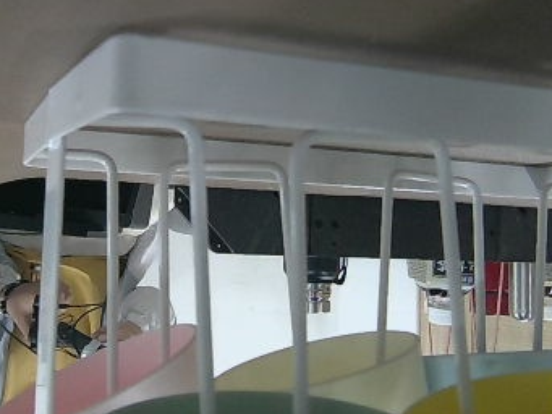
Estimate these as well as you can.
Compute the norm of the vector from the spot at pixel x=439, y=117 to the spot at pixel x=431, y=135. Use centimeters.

~0.4 centimeters

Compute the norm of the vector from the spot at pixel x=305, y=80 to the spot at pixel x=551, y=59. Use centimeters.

~5.0 centimeters

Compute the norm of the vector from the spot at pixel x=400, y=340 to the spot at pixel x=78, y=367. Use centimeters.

~11.7 centimeters

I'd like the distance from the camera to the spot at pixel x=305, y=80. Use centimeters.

~14.6 centimeters

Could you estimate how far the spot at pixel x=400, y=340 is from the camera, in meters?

~0.278 meters

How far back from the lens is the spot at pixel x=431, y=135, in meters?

~0.159 meters

